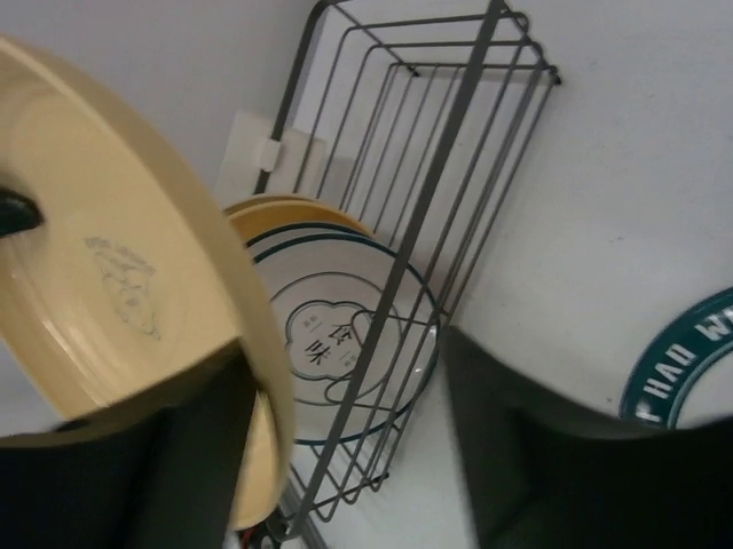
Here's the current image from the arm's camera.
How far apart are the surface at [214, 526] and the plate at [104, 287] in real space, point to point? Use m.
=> ~0.134 m
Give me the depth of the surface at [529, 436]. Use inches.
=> It's 2.9 in away.
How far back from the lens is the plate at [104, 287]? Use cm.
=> 19.9 cm, roughly.
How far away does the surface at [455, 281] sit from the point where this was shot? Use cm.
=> The camera is 38.0 cm from the surface at [455, 281].
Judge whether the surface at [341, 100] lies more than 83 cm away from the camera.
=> no
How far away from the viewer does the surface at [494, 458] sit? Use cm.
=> Maybe 9.6 cm.
